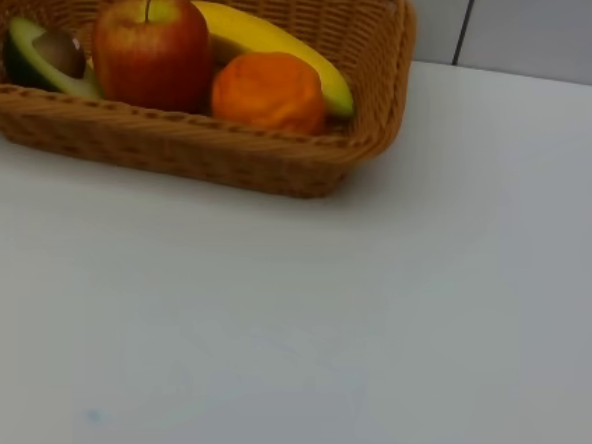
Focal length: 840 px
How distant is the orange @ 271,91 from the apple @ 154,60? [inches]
~3.0 inches.
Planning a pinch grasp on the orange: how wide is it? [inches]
~2.7 inches.
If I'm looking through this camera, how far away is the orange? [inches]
~20.7 inches.
